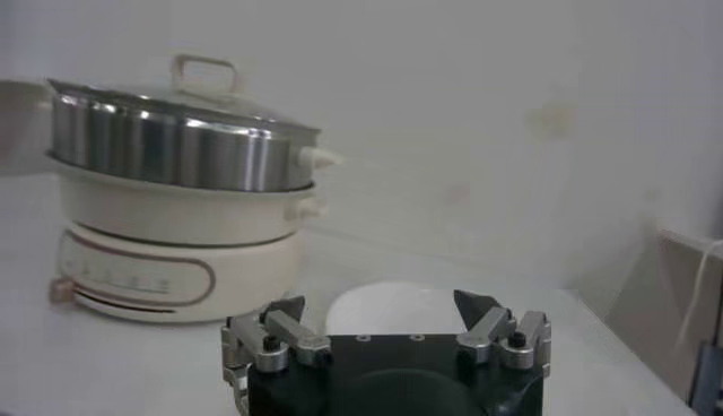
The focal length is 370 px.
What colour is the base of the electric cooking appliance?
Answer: Cream
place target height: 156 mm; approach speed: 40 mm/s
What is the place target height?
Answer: The place target height is 156 mm.
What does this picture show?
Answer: A cream electric cooking pot with a metal steamer section and a lid stands on a white surface near a round white object, with a black and silver gripper in the foreground.
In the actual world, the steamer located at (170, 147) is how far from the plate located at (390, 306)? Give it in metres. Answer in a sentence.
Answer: A string stretched from the steamer located at (170, 147) to the plate located at (390, 306) would measure 0.320 m.
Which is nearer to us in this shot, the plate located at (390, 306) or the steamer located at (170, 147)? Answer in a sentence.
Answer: Depth-wise, of the plate located at (390, 306) and the steamer located at (170, 147), the nearer is the steamer.
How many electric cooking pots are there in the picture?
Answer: One
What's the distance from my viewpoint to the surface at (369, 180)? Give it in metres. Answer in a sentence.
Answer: In camera coordinates, the surface at (369, 180) has a depth of 0.797 m.
